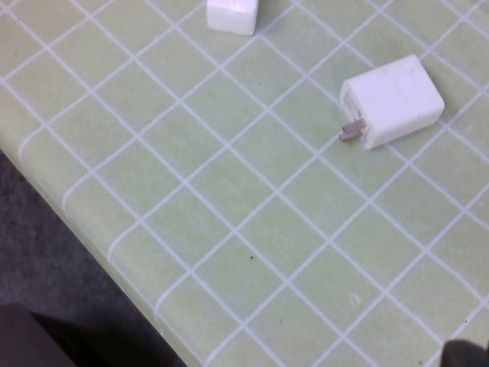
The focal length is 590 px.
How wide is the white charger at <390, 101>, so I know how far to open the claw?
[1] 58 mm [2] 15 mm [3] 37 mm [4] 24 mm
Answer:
1
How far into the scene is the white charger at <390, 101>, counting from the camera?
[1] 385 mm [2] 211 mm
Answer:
1
